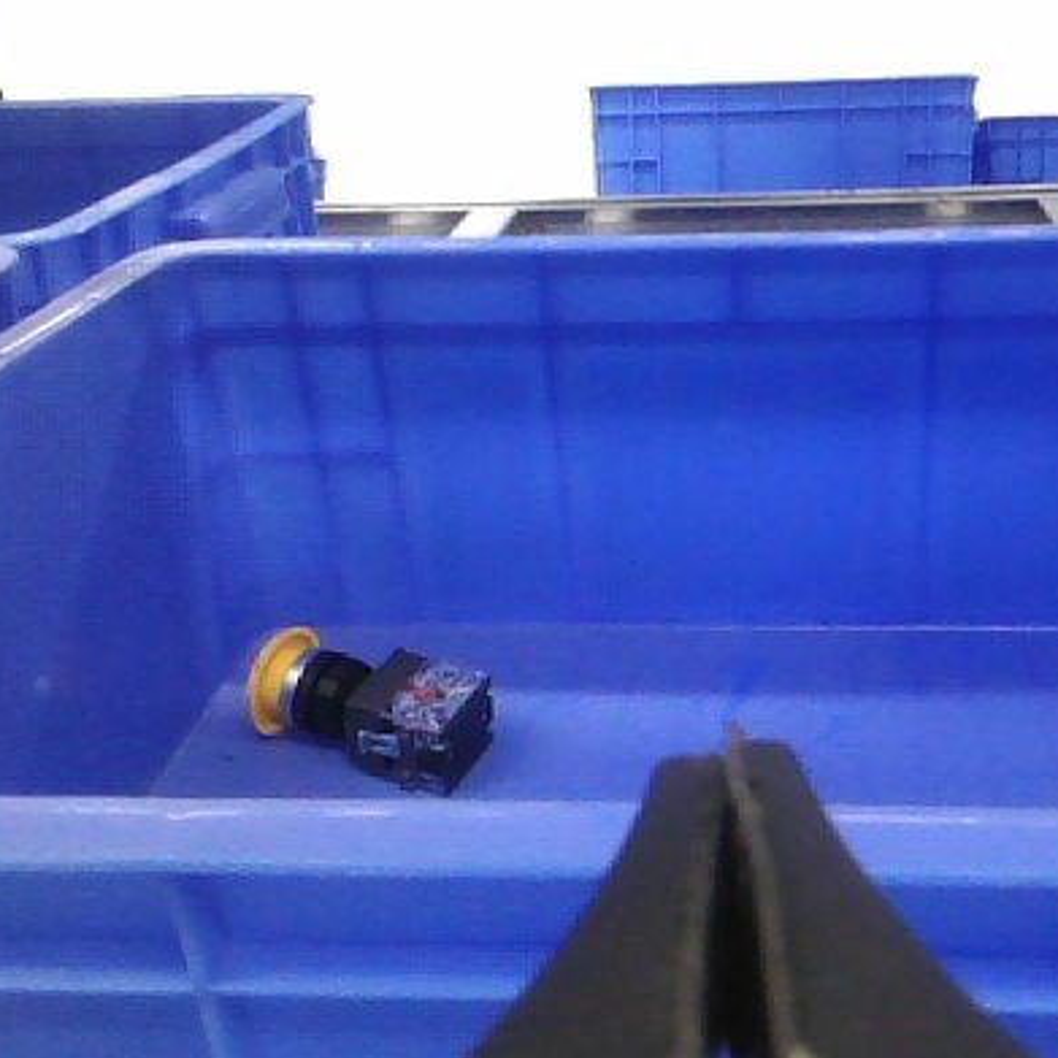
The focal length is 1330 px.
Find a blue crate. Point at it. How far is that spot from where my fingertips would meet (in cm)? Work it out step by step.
Where the fingertips would meet: at (735, 851), depth ≈ 11.7 cm
Blue crate: at (802, 136), depth ≈ 149.9 cm
Forward = object depth - fingertip depth = 149.9 - 11.7 = 138.2 cm
Right of the fingertips ≈ 11.0 cm
Down from the fingertips ≈ -42.4 cm
Distance = √(forward² + right² + down²) = √(138.2² + 11.0² + (-42.4)²) = 145.0 cm
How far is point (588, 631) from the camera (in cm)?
53.1
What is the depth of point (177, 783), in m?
0.456
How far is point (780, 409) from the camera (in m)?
0.491
